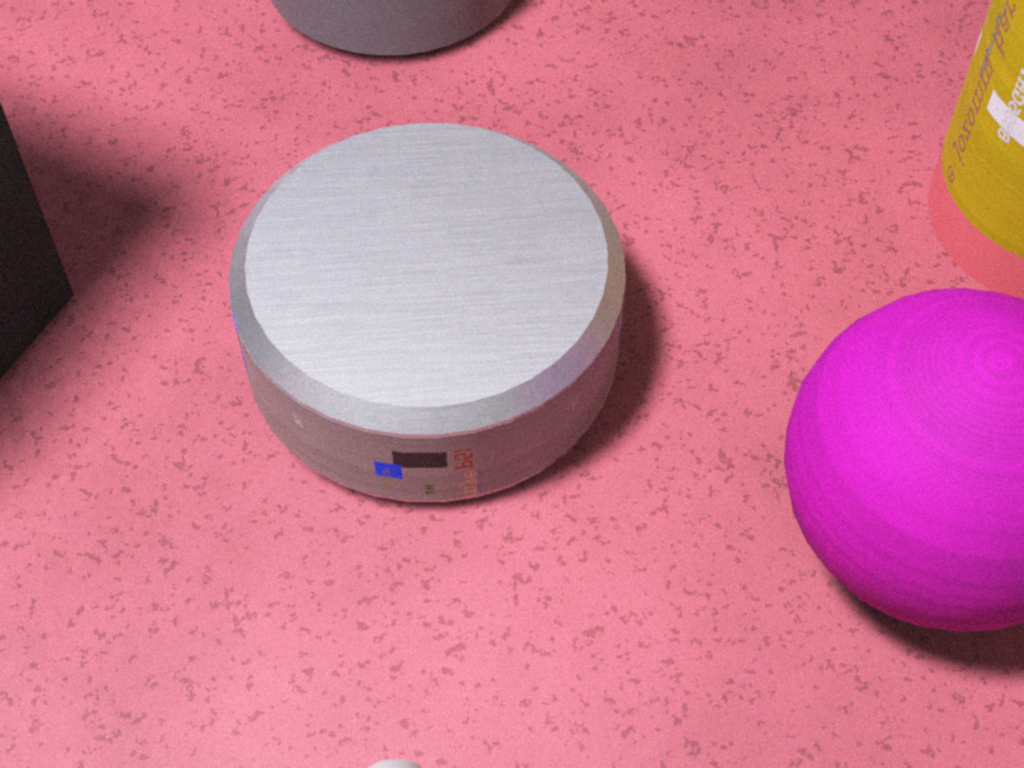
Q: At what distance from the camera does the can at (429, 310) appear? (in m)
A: about 0.318 m
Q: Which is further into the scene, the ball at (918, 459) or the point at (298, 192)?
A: the point at (298, 192)
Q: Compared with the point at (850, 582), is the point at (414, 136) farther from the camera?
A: yes
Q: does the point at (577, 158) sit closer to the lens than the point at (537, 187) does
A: no
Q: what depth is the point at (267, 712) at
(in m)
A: about 0.306 m
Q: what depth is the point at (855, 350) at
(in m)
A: about 0.288 m
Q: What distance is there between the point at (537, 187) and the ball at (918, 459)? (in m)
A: about 0.109 m
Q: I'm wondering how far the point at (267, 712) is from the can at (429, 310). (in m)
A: about 0.087 m
